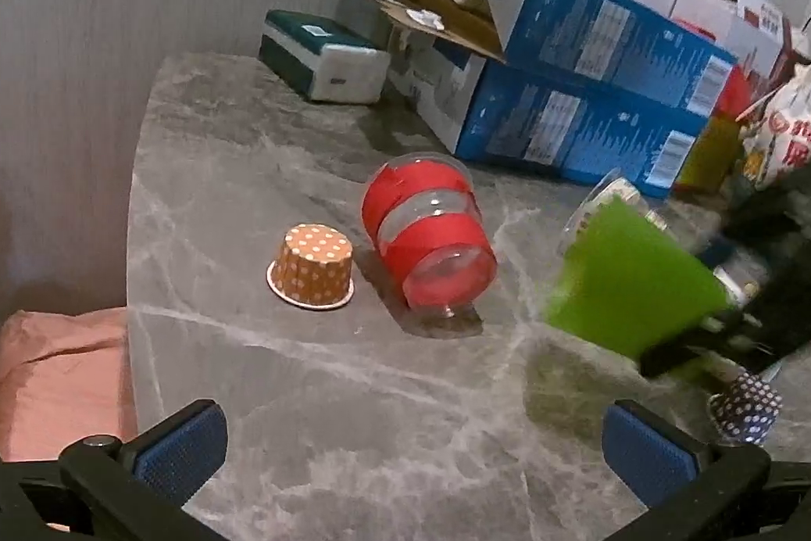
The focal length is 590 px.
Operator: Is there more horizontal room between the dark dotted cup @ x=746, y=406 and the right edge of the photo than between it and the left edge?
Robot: no
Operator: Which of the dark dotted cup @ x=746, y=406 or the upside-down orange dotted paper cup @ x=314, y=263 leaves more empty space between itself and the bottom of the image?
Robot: the upside-down orange dotted paper cup
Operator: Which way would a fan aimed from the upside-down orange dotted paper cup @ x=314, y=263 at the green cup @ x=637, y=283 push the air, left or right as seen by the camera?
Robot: right
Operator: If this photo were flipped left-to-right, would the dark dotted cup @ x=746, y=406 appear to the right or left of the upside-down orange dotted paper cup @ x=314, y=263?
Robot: left
